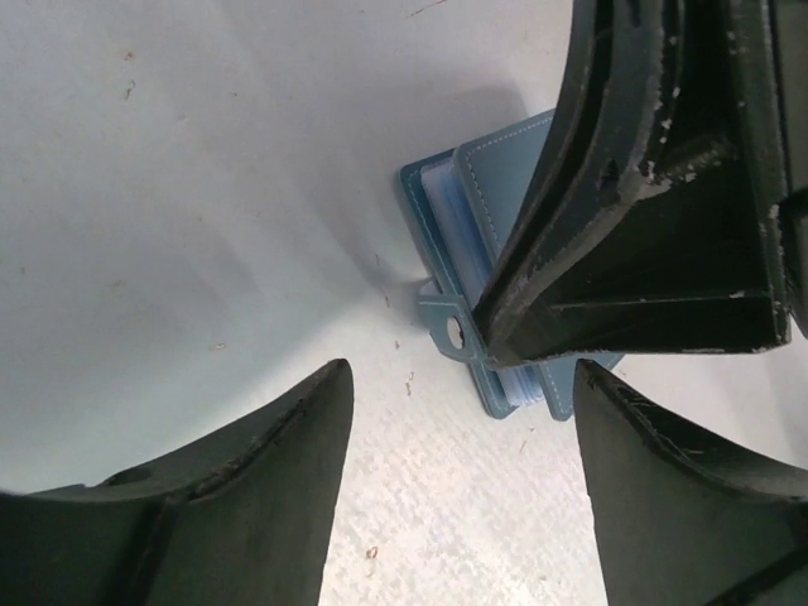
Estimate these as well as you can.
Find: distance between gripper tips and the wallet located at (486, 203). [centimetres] 5.9cm
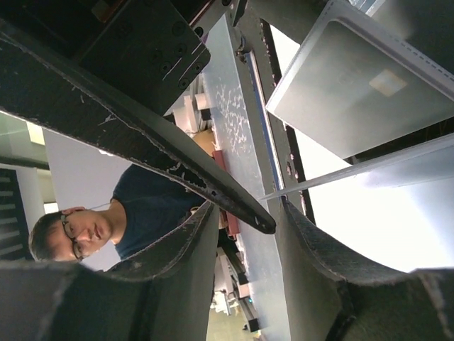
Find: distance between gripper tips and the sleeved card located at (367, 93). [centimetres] 7.4cm
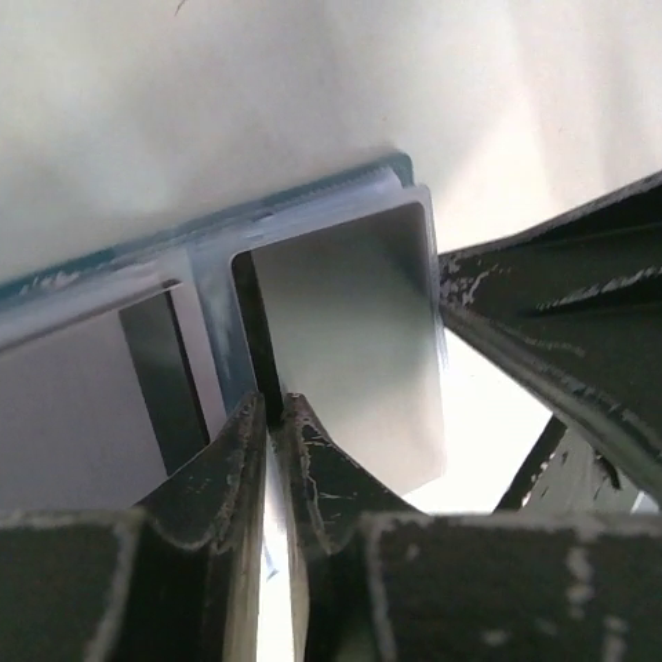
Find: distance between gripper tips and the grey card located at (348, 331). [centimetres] 2.8cm
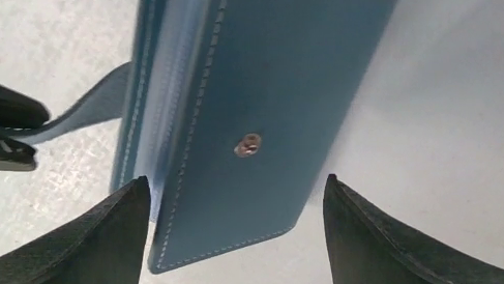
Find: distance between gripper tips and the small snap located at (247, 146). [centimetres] 1.8cm
